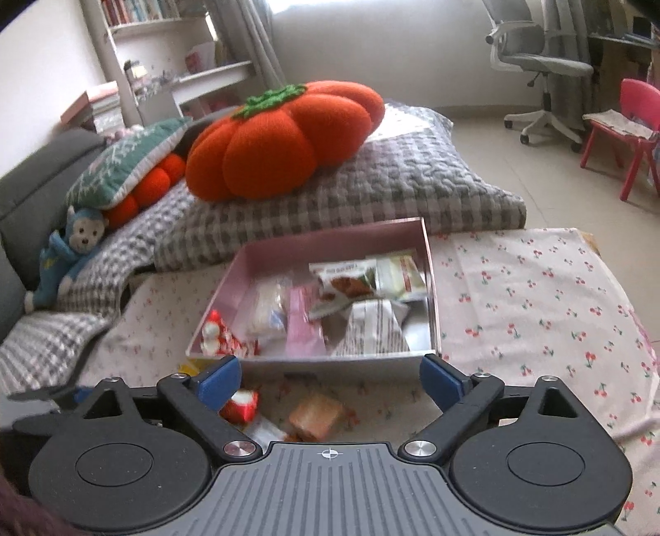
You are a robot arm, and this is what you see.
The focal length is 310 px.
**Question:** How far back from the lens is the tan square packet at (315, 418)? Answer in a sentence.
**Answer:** I'd say 23.9cm.

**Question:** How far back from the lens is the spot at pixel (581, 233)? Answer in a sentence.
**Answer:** I'd say 33.3cm.

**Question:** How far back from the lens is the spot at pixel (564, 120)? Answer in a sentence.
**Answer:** I'd say 125.9cm.

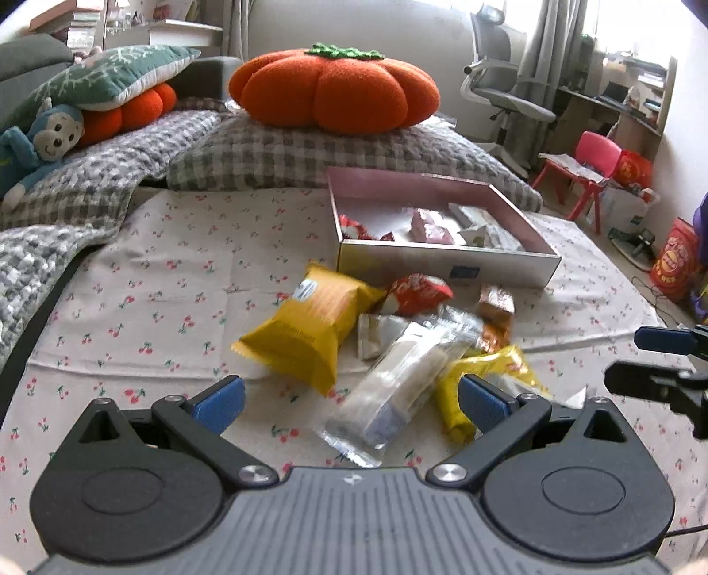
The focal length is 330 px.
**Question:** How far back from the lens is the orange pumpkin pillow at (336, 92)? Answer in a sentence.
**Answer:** I'd say 39.5cm.

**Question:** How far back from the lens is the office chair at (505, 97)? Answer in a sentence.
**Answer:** I'd say 141.4cm.

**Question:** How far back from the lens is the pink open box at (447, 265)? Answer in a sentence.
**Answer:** I'd say 30.4cm.

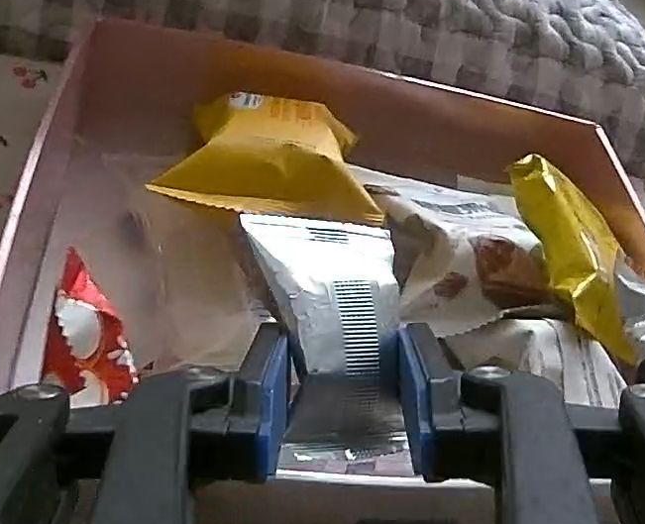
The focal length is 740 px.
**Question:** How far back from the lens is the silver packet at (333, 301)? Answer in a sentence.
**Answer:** I'd say 15.1cm.

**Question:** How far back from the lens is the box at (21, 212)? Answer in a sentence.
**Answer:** I'd say 21.5cm.

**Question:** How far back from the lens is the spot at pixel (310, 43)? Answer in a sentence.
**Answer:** I'd say 35.4cm.

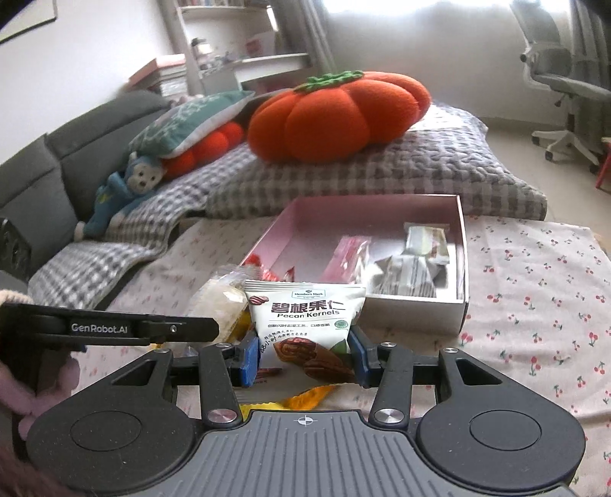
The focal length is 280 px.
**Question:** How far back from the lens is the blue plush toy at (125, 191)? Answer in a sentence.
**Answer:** I'd say 64.9cm.

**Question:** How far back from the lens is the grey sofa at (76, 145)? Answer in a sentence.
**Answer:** I'd say 73.2cm.

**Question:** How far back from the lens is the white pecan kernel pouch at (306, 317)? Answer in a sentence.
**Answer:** I'd say 13.1cm.

